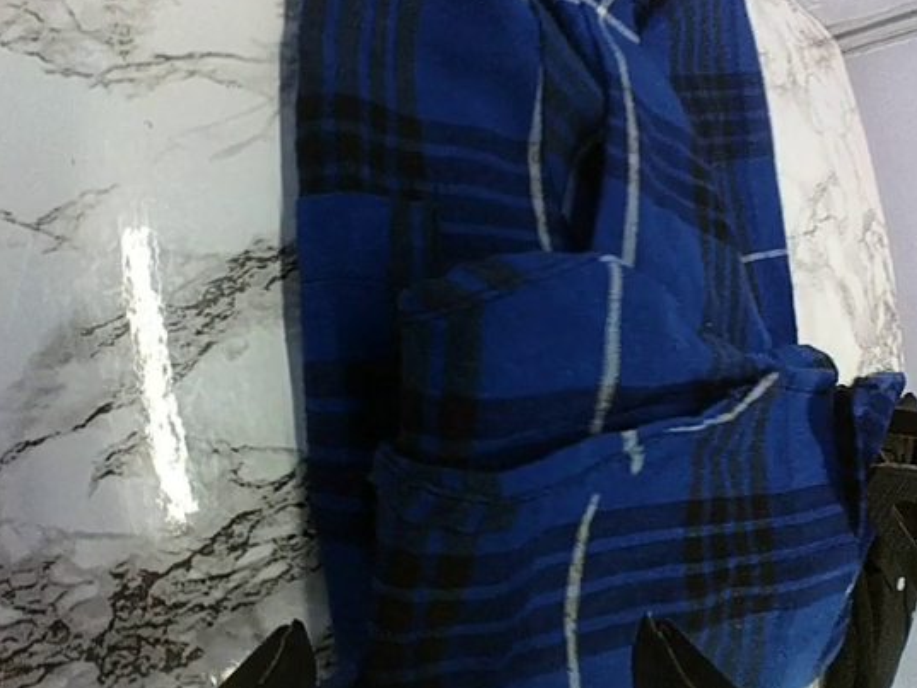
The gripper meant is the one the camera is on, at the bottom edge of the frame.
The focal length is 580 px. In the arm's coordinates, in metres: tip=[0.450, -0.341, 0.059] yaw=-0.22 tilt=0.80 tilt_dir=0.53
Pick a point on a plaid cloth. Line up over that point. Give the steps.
Plaid cloth: pixel (578, 431)
Spot straight below the gripper: (412, 622)
Offset right in the image ≈ 0.029 m
Offset up in the image ≈ 0.039 m
Image right, in the arm's axes = (cos(yaw), sin(yaw)) = (cos(-0.22), sin(-0.22)) = (0.976, -0.218)
Image up, in the arm's axes = (-sin(yaw), cos(yaw)) = (0.218, 0.976)
Move = offset right · image right + offset up · image up = 0.029 · (0.976, -0.218) + 0.039 · (0.218, 0.976) = (0.037, 0.032) m
New position = tip + move = (0.450, -0.341) + (0.037, 0.032) = (0.487, -0.309) m
Length of the move = √(0.037² + 0.032²) = 0.049 m
Lined up already (within 0.02 m)? 0.049 ≥ 0.02, so no
